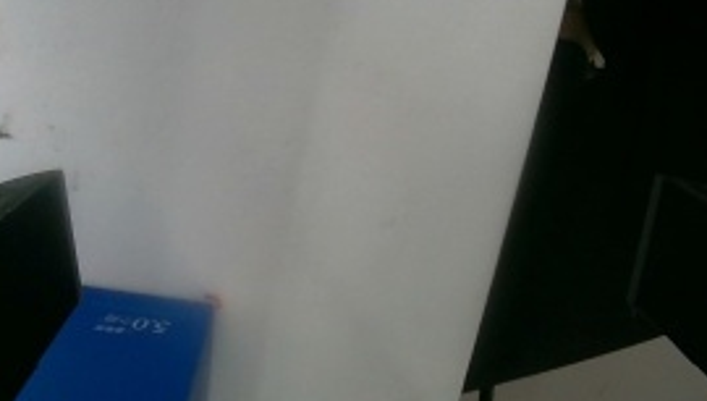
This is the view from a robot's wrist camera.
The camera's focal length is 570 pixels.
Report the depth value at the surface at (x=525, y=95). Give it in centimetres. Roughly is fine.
28
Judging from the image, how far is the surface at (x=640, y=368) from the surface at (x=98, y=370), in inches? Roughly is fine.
44
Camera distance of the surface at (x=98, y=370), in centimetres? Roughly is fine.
24
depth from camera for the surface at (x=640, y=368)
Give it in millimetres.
1125
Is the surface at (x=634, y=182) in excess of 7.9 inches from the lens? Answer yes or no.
Yes.
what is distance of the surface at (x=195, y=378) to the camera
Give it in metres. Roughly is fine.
0.25
